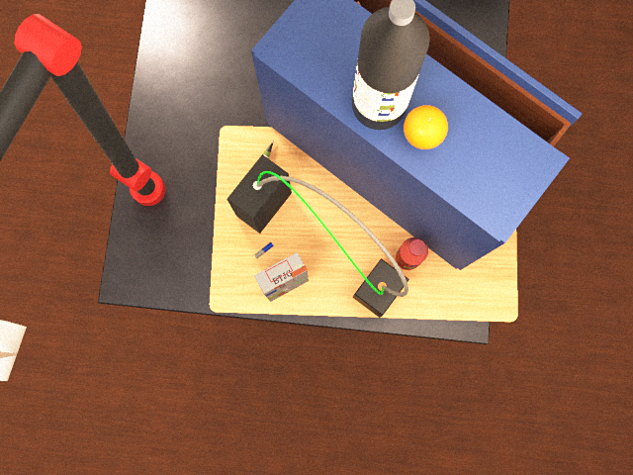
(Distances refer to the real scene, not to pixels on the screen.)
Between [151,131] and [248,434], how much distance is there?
1102mm

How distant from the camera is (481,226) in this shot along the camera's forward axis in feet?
3.536

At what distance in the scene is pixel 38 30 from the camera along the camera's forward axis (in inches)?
32.26

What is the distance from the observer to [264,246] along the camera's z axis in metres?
1.411

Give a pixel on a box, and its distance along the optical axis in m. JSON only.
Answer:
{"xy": [282, 277], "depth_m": 1.228}

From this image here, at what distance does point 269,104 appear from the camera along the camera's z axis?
4.327 ft

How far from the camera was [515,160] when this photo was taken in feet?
3.595

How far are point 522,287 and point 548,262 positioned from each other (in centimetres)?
11.9

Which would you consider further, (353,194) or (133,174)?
(353,194)

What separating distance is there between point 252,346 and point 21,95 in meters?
1.477

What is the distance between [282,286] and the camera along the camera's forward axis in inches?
49.59

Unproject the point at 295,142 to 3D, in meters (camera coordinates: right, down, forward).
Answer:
(-0.044, -0.197, 1.438)

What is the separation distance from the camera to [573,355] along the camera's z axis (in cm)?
220.1

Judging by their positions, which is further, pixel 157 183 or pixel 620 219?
pixel 620 219

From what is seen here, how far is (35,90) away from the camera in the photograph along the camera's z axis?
840mm

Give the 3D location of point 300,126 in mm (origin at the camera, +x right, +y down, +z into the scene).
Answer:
(-31, -209, 1300)

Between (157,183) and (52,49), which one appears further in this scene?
(157,183)

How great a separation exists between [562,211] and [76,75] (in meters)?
1.786
